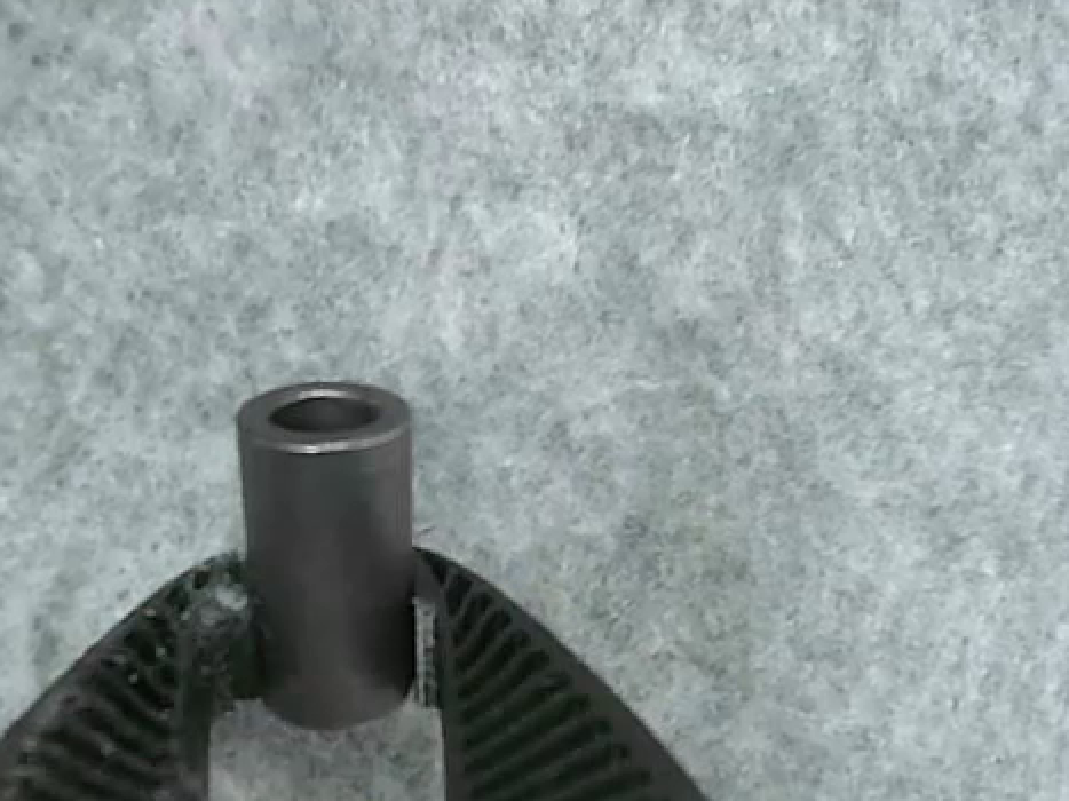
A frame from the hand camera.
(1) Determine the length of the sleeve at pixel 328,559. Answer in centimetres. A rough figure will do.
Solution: Looks like 4 centimetres.
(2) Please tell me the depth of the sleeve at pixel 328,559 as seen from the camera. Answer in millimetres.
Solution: Roughly 109 millimetres from the viewpoint.
